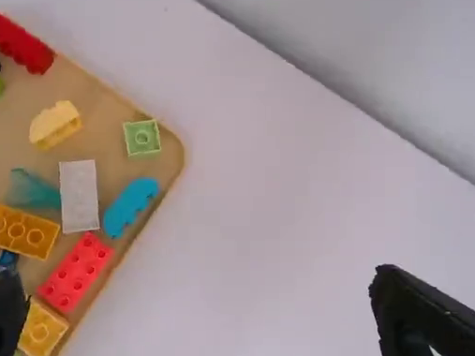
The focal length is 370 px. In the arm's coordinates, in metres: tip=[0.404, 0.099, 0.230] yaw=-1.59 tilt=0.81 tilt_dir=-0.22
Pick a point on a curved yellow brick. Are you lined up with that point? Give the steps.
Curved yellow brick: at (55, 125)
Going straight down, the gripper lands at: (142, 283)
Gap right in the image ≈ -0.085 m
Gap up in the image ≈ 0.133 m
Image right, in the arm's axes = (cos(yaw), sin(yaw)) = (cos(-1.59), sin(-1.59)) = (-0.019, -1.000)
Image up, in the arm's axes = (-sin(yaw), cos(yaw)) = (1.000, -0.019)
Move = gap right * image right + gap up * image up = -0.085 * (-0.019, -1.000) + 0.133 * (1.000, -0.019) = (0.135, 0.082) m
New position = tip + move = (0.404, 0.099) + (0.135, 0.082) = (0.539, 0.181) m
Distance to move = sqrt(0.135^2 + 0.082^2) = 0.158 m
Lined up (within 0.02 m)? 0.158 >= 0.02, so no
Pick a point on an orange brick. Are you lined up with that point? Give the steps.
Orange brick: at (16, 229)
Going straight down, the gripper lands at: (142, 283)
Gap right in the image ≈ -0.108 m
Gap up in the image ≈ 0.042 m
Image right, in the arm's axes = (cos(yaw), sin(yaw)) = (cos(-1.59), sin(-1.59)) = (-0.019, -1.000)
Image up, in the arm's axes = (-sin(yaw), cos(yaw)) = (1.000, -0.019)
Move = gap right * image right + gap up * image up = -0.108 * (-0.019, -1.000) + 0.042 * (1.000, -0.019) = (0.044, 0.107) m
New position = tip + move = (0.404, 0.099) + (0.044, 0.107) = (0.448, 0.206) m
Distance to move = sqrt(0.044^2 + 0.107^2) = 0.116 m
Lined up (within 0.02 m)? 0.116 >= 0.02, so no
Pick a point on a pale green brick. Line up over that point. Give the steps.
Pale green brick: at (141, 139)
Going straight down, the gripper lands at: (142, 283)
Gap right in the image ≈ -0.009 m
Gap up in the image ≈ 0.131 m
Image right, in the arm's axes = (cos(yaw), sin(yaw)) = (cos(-1.59), sin(-1.59)) = (-0.019, -1.000)
Image up, in the arm's axes = (-sin(yaw), cos(yaw)) = (1.000, -0.019)
Move = gap right * image right + gap up * image up = -0.009 * (-0.019, -1.000) + 0.131 * (1.000, -0.019) = (0.131, 0.007) m
New position = tip + move = (0.404, 0.099) + (0.131, 0.007) = (0.535, 0.106) m
Distance to move = sqrt(0.131^2 + 0.007^2) = 0.131 m
Lined up before moving (within 0.02 m)? 0.131 >= 0.02, so no
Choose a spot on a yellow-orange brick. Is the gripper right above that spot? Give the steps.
Yellow-orange brick: at (40, 332)
Going straight down, the gripper lands at: (142, 283)
Gap right in the image ≈ -0.080 m
Gap up in the image ≈ -0.038 m
Image right, in the arm's axes = (cos(yaw), sin(yaw)) = (cos(-1.59), sin(-1.59)) = (-0.019, -1.000)
Image up, in the arm's axes = (-sin(yaw), cos(yaw)) = (1.000, -0.019)
Move = gap right * image right + gap up * image up = -0.080 * (-0.019, -1.000) + (-0.038) * (1.000, -0.019) = (-0.036, 0.081) m
New position = tip + move = (0.404, 0.099) + (-0.036, 0.081) = (0.368, 0.180) m
Distance to move = sqrt((-0.036)^2 + 0.081^2) = 0.089 m
Lined up (within 0.02 m)? 0.089 >= 0.02, so no
